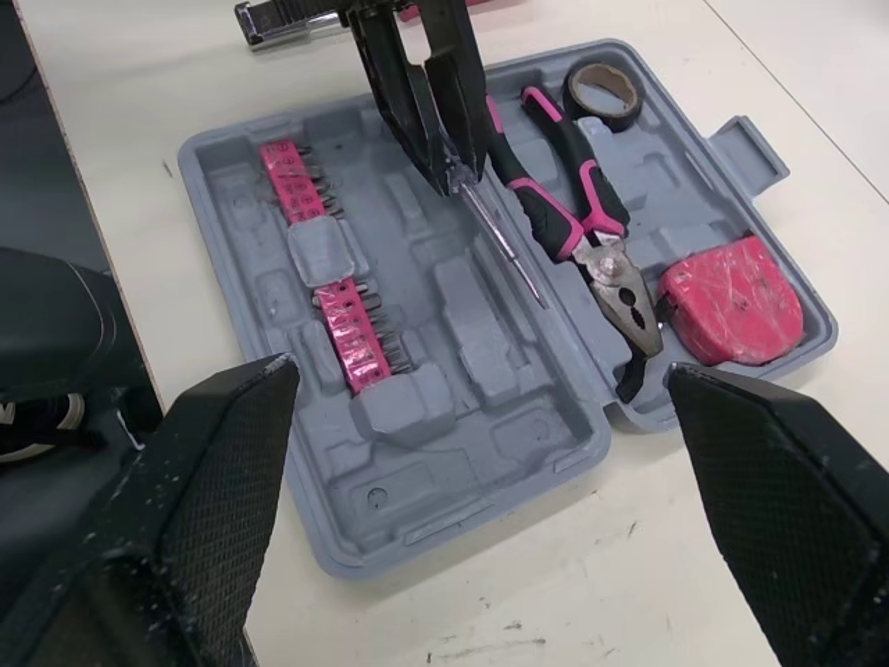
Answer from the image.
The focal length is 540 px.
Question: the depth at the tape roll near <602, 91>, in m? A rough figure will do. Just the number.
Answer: 0.29

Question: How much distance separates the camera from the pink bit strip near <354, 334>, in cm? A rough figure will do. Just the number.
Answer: 22

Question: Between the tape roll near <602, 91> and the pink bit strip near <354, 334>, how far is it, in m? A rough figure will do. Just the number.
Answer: 0.20

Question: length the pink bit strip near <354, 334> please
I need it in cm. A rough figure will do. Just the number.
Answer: 4

